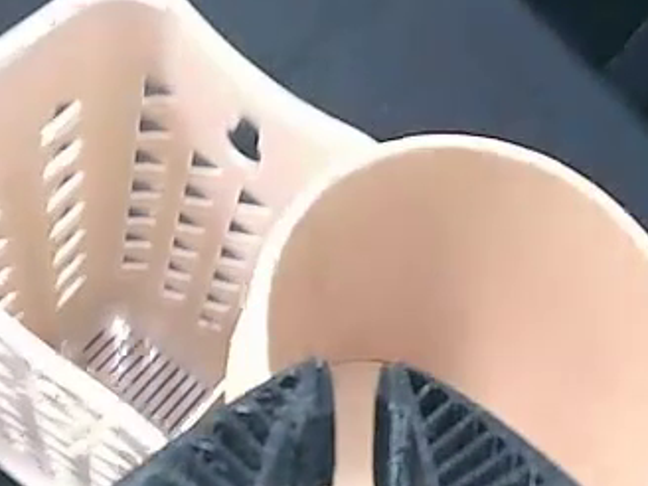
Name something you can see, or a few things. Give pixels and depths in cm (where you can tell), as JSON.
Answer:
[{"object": "basket", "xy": [8, 166], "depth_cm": 20.8}, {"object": "paper cup", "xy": [502, 283]}]

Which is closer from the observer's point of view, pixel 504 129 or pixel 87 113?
pixel 87 113

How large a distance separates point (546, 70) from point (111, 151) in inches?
8.47

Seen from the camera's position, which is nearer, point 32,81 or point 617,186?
point 32,81

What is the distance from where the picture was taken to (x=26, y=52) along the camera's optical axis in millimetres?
186

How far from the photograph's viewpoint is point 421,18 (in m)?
0.38

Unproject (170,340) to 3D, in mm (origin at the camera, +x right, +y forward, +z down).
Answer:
(-53, 318, 34)

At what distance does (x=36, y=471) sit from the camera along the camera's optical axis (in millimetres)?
272

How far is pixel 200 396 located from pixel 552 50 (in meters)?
0.21

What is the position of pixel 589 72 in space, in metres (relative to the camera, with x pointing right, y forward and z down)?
(0.117, 0.387, -0.075)

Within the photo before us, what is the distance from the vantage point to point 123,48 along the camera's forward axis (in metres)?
0.21

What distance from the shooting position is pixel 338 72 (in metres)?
0.37

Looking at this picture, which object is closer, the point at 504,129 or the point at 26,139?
the point at 26,139

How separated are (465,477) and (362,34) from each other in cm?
29.6

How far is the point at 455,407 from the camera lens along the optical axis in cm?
11.6

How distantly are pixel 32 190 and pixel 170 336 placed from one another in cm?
10.5

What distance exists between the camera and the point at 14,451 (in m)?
0.27

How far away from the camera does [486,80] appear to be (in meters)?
0.38
